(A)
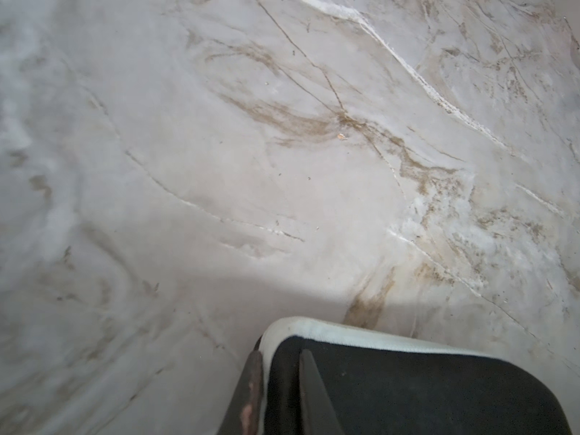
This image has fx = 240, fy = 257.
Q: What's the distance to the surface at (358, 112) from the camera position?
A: 0.183 m
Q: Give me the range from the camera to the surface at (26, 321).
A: 0.090 m
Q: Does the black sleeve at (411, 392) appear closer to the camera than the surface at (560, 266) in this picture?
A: yes
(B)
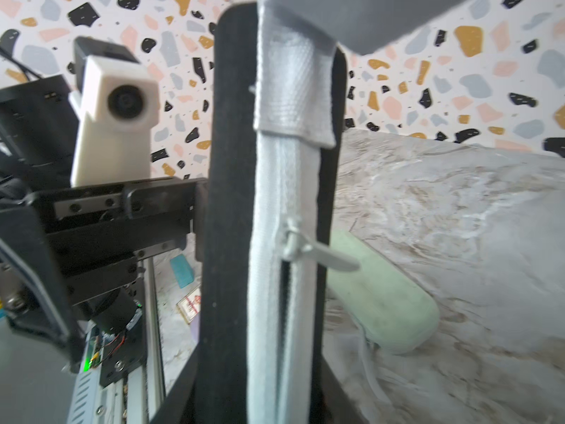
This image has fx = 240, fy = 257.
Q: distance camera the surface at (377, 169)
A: 0.581 m
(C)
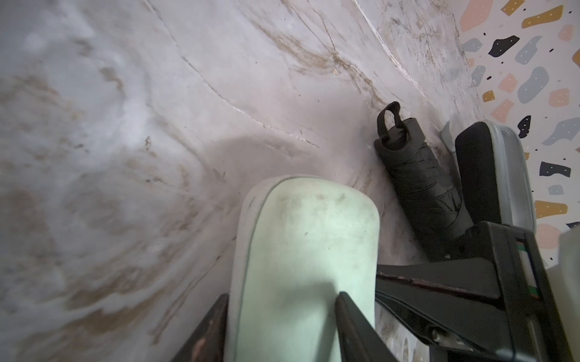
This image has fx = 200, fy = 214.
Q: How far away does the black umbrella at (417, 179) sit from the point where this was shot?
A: 0.183 m
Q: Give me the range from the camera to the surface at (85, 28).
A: 0.090 m
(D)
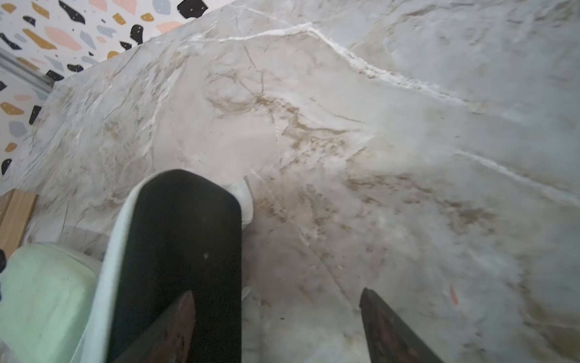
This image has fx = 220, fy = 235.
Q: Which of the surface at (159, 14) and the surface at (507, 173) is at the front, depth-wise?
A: the surface at (507, 173)
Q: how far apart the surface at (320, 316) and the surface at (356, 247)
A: 0.049 m
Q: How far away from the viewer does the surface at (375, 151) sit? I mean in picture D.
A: 0.173 m
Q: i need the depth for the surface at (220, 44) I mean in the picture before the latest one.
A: 0.125 m
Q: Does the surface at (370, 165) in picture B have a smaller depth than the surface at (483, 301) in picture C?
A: no
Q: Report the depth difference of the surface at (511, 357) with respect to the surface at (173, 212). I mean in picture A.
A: 0.055 m
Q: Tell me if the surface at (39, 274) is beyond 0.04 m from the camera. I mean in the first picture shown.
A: yes
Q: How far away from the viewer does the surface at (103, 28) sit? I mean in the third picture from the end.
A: 0.486 m
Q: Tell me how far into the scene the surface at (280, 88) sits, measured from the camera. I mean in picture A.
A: 0.163 m
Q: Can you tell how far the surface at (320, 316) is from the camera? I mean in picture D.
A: 0.147 m
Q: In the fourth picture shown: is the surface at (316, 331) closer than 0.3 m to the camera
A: yes
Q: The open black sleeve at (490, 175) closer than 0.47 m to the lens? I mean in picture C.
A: yes
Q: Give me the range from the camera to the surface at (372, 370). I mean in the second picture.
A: 0.272 m
